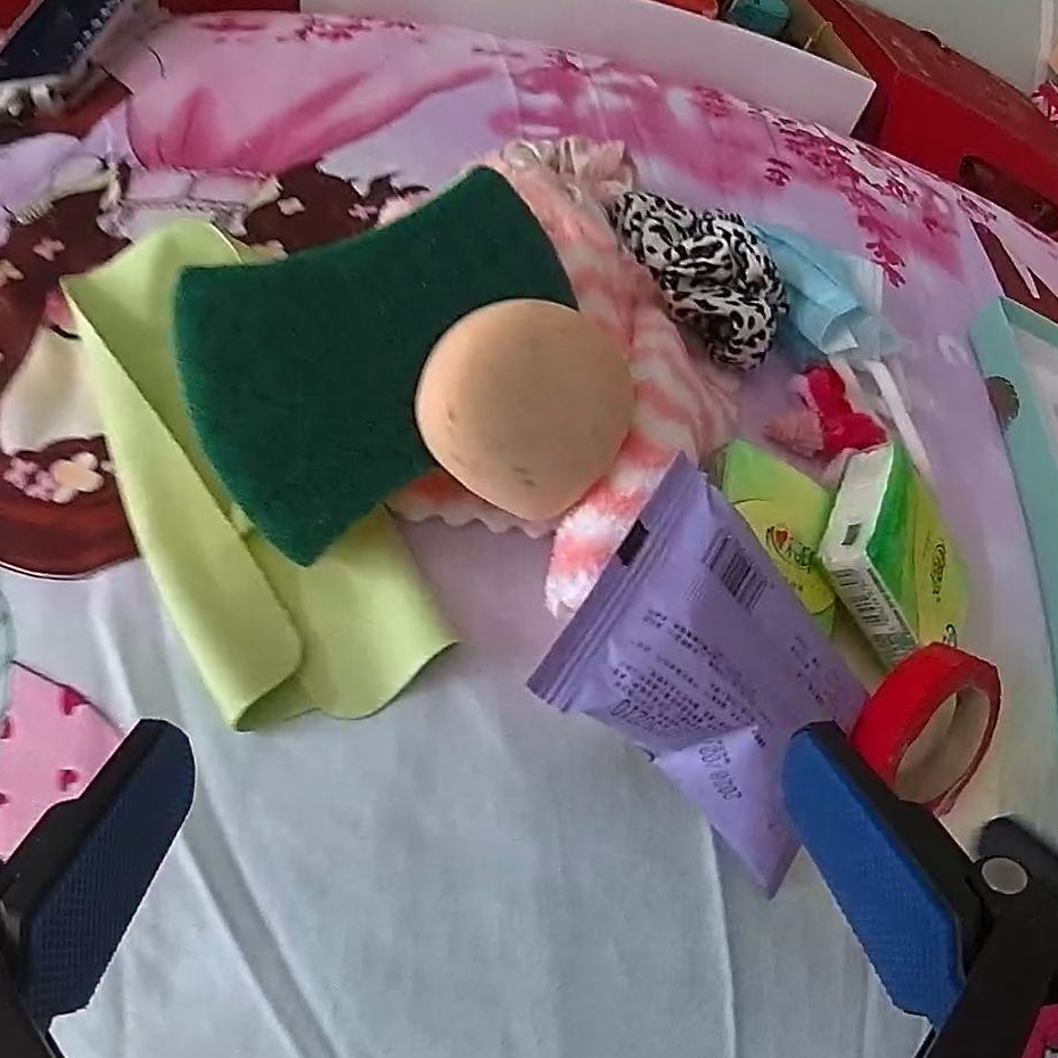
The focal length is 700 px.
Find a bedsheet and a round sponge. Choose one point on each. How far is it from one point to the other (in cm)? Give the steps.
Bedsheet: pixel (374, 941), depth ≈ 14.3 cm
Round sponge: pixel (524, 411), depth ≈ 15.5 cm
Offset in the image plane ≈ 12.8 cm
Depth offset = 15.5 − 14.3 = 1.2 cm
Total distance = √(offset in the image plane² + depth offset²) = √(12.8² + 1.2²) = 12.9 cm
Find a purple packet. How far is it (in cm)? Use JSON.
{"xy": [698, 656], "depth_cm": 13.7}
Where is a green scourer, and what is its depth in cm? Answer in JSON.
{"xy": [328, 366], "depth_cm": 15.4}
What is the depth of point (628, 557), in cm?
14.3
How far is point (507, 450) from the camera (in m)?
0.156
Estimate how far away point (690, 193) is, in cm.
30.1
